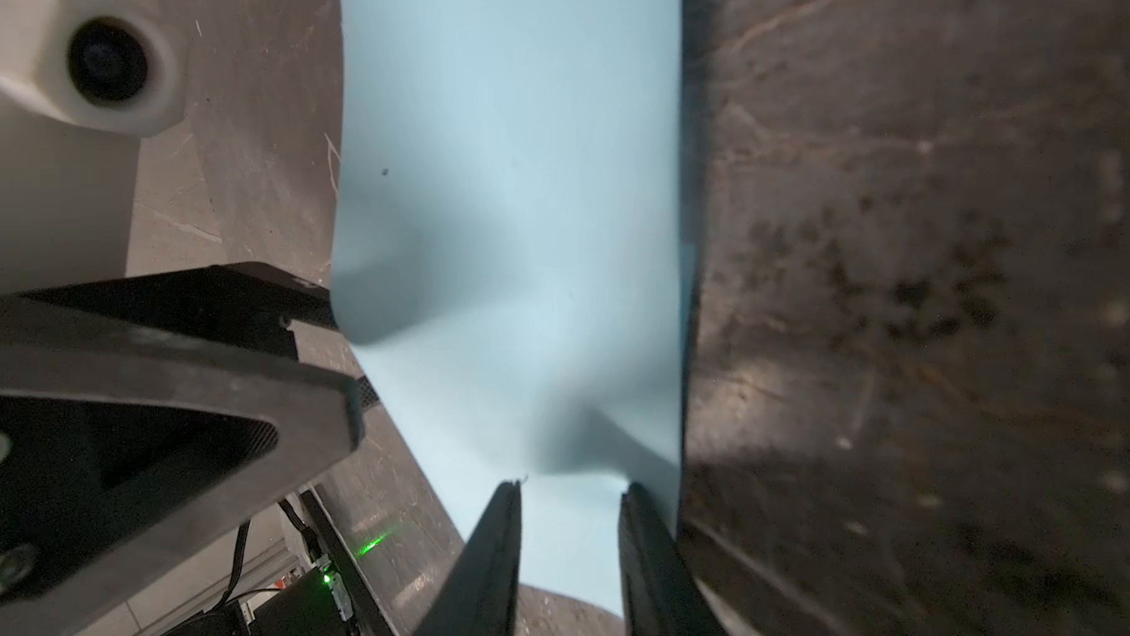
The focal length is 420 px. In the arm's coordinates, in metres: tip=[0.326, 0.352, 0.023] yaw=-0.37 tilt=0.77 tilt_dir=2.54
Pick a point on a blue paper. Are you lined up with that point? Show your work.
Blue paper: at (520, 144)
Spot straight below the gripper: (590, 480)
Offset right in the picture ≈ -0.010 m
Offset up in the picture ≈ 0.072 m
Picture right, in the arm's axes = (cos(yaw), sin(yaw)) = (cos(-0.37), sin(-0.37)) = (0.932, -0.362)
Picture up, in the arm's axes = (-sin(yaw), cos(yaw)) = (0.362, 0.932)
Move = offset right × picture right + offset up × picture up = -0.010 × (0.932, -0.362) + 0.072 × (0.362, 0.932) = (0.017, 0.071) m
New position = tip + move = (0.326, 0.352) + (0.017, 0.071) = (0.343, 0.423) m
Length of the move = √(0.017² + 0.071²) = 0.073 m
Lined up (within 0.02 m)? 0.073 ≥ 0.02, so no
